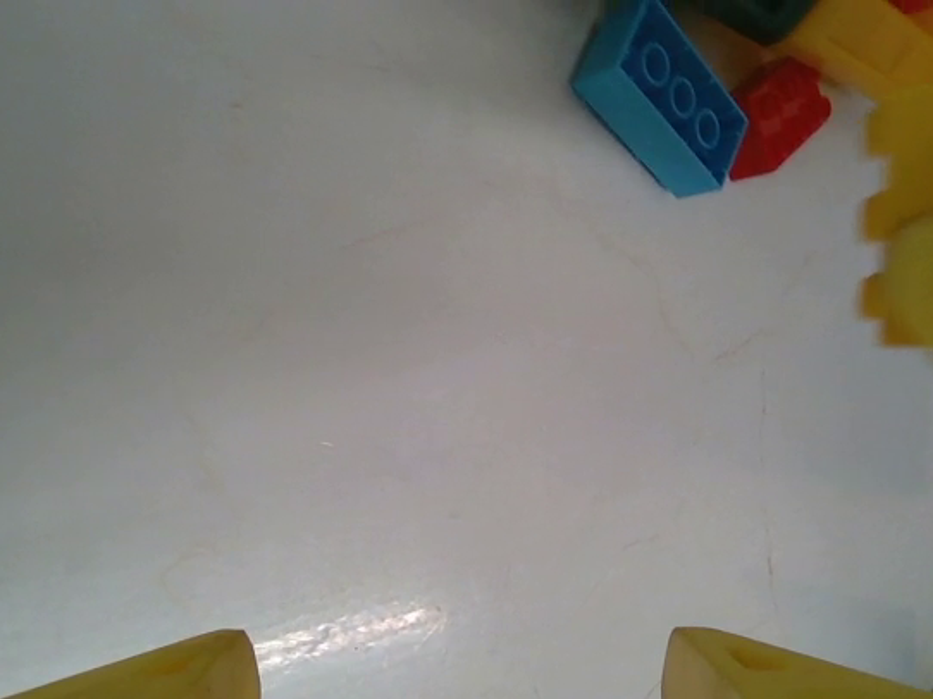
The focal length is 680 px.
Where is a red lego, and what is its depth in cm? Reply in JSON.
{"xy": [778, 117], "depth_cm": 26.2}
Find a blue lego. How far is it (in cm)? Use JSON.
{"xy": [658, 95], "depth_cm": 22.5}
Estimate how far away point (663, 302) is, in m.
0.26
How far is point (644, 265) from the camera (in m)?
0.25
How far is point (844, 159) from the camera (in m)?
0.33
